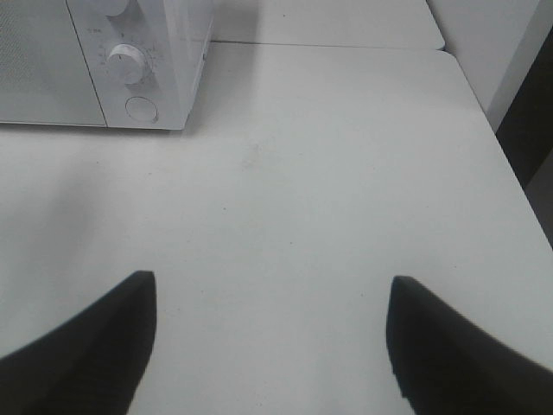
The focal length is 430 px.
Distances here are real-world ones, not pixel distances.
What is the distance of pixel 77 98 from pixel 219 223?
224 mm

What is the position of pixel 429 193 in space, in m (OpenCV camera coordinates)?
(0.170, 0.002, 0.483)

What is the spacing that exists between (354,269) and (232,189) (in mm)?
160

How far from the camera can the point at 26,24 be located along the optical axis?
43.3cm

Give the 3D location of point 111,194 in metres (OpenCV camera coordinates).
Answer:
(-0.179, 0.002, 0.471)

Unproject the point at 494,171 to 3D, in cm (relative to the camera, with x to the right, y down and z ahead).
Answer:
(25.5, -2.4, 51.1)

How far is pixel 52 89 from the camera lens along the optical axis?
19.23 inches

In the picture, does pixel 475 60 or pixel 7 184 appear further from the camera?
pixel 475 60

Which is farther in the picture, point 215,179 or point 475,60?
point 475,60

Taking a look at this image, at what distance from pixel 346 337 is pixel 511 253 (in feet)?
0.640

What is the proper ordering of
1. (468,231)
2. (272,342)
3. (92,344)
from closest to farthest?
(92,344) < (272,342) < (468,231)

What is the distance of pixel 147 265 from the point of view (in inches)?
16.16

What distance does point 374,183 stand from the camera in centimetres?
49.1

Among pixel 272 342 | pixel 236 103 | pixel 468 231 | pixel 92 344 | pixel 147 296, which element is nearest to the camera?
pixel 92 344

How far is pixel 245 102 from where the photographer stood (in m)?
0.591

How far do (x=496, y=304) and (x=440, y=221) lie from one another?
0.322 feet

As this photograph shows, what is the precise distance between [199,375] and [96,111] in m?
0.327

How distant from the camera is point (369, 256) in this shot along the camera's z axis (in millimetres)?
422

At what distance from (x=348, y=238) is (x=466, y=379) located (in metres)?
0.357

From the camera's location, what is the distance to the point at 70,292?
390 millimetres

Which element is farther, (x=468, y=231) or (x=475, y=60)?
(x=475, y=60)

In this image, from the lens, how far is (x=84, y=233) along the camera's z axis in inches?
17.15

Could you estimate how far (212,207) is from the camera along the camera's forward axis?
46.1 centimetres
